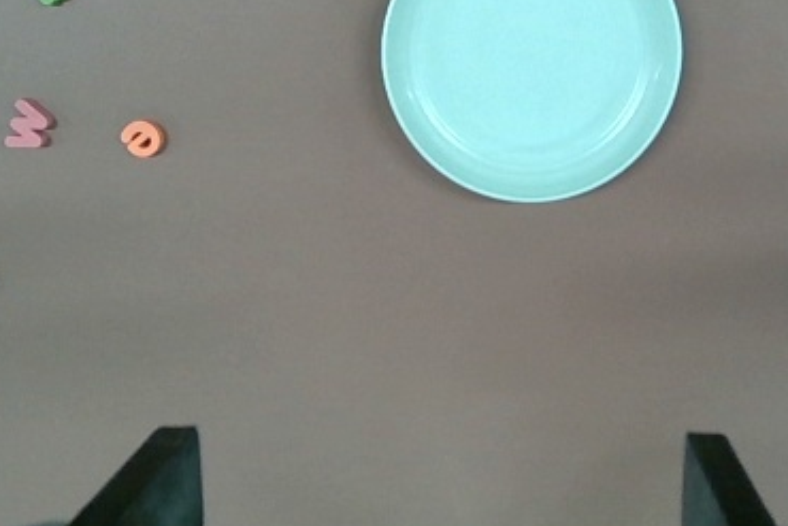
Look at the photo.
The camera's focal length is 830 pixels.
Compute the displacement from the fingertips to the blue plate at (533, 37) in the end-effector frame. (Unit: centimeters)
Right by 3.5 cm / up by 9.1 cm / forward by 40.7 cm

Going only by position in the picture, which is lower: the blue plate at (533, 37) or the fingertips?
The fingertips

